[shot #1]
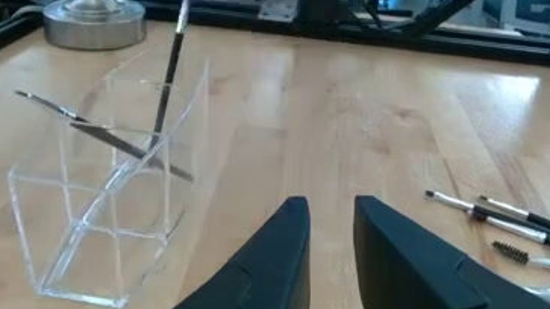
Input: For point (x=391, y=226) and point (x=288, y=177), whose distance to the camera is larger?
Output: point (x=288, y=177)
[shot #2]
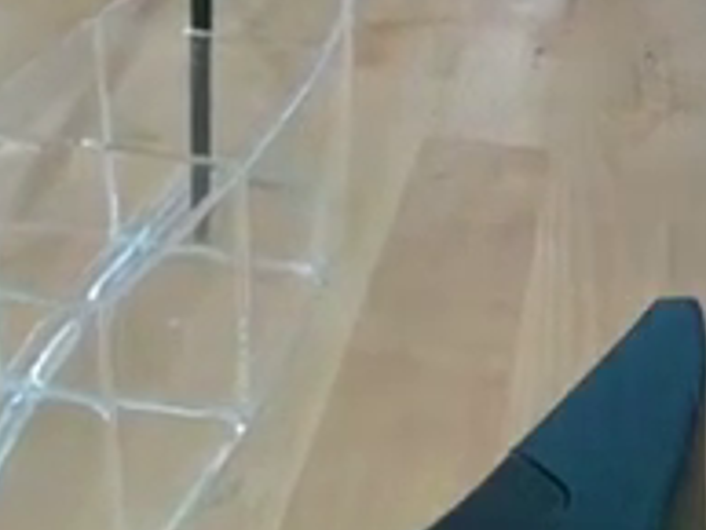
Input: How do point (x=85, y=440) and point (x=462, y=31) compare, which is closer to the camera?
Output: point (x=85, y=440)
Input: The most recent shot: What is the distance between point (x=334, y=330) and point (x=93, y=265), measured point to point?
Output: ~0.081 metres
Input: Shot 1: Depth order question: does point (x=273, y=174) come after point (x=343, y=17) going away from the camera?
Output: no
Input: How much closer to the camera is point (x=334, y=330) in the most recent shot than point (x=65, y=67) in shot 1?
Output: 0.174 metres
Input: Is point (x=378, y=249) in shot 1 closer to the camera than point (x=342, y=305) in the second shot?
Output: yes
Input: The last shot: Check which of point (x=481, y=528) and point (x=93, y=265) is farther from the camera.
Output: point (x=93, y=265)
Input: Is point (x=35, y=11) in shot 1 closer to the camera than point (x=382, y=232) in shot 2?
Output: no
